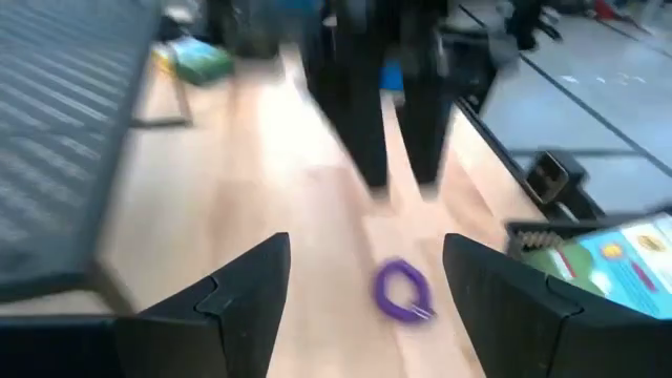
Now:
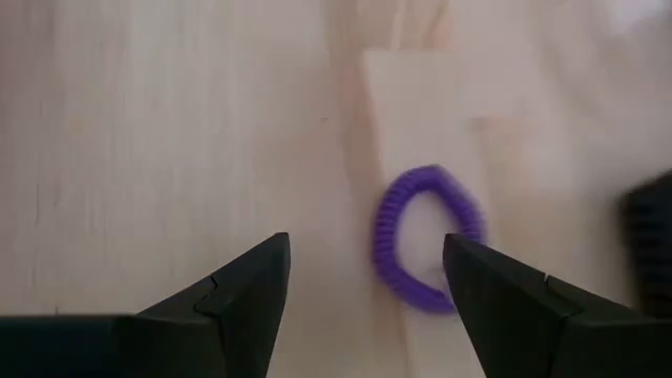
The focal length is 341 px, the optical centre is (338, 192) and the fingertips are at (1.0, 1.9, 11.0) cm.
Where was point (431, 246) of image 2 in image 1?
[403, 294]
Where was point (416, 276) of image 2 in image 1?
[399, 305]
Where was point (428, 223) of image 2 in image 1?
[401, 285]
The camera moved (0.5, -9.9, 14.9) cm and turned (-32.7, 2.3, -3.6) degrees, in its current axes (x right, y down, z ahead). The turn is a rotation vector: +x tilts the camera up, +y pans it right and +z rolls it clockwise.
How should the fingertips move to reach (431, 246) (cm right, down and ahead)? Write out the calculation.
Same point in image 1: (403, 294)
Lens distortion: small
With the camera's turn undone = (403, 294) rotated by (32.7, -2.3, 3.6) degrees = (388, 97)
Disparity in y = 97 - 246 = -149 px
Pixels from centre = 97 - 192 = -95 px
Depth = (focal length · move down - pixels from centre · move ahead) / disparity = (341 · (-9.9) - (-95) · 14.9) / (-149) = (-3375.9 - (-1415.5)) / (-149) = -1960.4 / (-149) = 13.2 cm
Right of the camera = (x - centre x) · depth / focal length = (431 - 338) · 13.2 / 341 = 3.6 cm
Down from the camera = (y - centre y) · depth / focal length = (246 - 192) · 13.2 / 341 = 2.1 cm
From the fingertips = (right, down, depth) - fingertips = (3.6, 2.1, 13.2) - (1.0, 1.9, 11.0) = (2.6, 0.2, 2.2) cm
Would the fingertips close on that exact spot? no
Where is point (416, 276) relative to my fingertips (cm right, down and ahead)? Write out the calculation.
Same point in image 1: (399, 305)
Lens distortion: small
With the camera's turn undone = (399, 305) rotated by (32.7, -2.3, 3.6) degrees = (383, 108)
Disparity in y = 108 - 276 = -168 px
Pixels from centre = 108 - 192 = -84 px
Depth = (focal length · move down - pixels from centre · move ahead) / disparity = (341 · (-9.9) - (-84) · 14.9) / (-168) = (-3375.9 - (-1251.6)) / (-168) = -2124.3 / (-168) = 12.6 cm
Right of the camera = (x - centre x) · depth / focal length = (416 - 338) · 12.6 / 341 = 2.9 cm
Down from the camera = (y - centre y) · depth / focal length = (276 - 192) · 12.6 / 341 = 3.1 cm
From the fingertips = (right, down, depth) - fingertips = (2.9, 3.1, 12.6) - (1.0, 1.9, 11.0) = (1.9, 1.2, 1.6) cm
Would the fingertips close on that exact spot? maybe
